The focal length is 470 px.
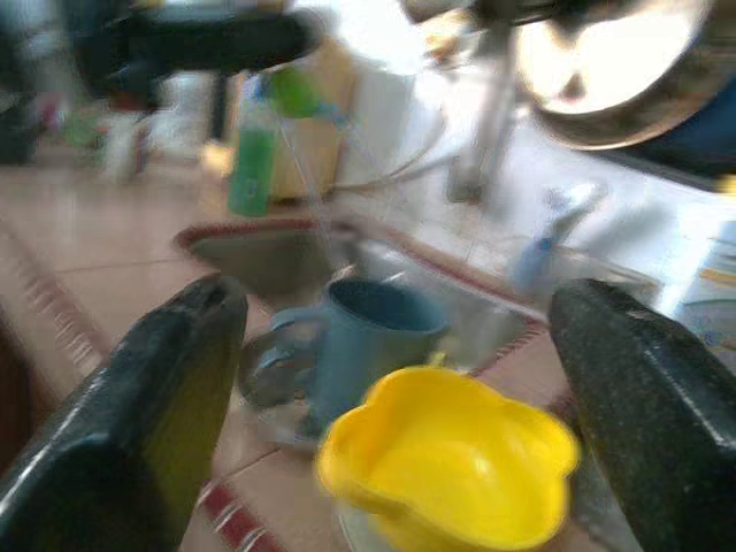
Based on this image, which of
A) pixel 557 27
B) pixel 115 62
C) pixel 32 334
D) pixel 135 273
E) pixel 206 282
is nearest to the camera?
pixel 206 282

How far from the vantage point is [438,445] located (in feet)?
0.920

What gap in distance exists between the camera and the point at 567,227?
0.609 meters

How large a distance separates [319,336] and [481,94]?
22.31 inches

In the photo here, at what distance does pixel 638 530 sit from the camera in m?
0.070

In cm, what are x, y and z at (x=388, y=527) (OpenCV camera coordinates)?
(0.9, 11.4, 20.4)

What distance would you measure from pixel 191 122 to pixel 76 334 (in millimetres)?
699

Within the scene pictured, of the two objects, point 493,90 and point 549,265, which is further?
point 493,90

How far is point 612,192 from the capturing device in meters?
0.622

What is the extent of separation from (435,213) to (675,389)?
749 millimetres

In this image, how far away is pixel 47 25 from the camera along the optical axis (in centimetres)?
19.0

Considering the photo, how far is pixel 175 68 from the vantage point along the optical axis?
220 mm

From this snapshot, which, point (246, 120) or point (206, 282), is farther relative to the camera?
point (246, 120)

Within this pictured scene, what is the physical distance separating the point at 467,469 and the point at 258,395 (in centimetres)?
14.7

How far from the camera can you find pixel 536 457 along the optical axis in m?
0.267

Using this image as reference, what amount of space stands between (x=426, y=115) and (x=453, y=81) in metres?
0.071

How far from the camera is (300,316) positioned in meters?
0.293

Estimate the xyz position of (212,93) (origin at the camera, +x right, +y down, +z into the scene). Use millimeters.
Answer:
(-298, -338, 882)

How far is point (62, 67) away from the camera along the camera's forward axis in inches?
7.76

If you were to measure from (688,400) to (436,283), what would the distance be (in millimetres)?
647

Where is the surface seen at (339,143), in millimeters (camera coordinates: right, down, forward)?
(-54, -245, 890)

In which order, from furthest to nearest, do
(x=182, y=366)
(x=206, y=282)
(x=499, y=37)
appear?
(x=499, y=37) → (x=206, y=282) → (x=182, y=366)

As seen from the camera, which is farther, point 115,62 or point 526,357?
point 526,357
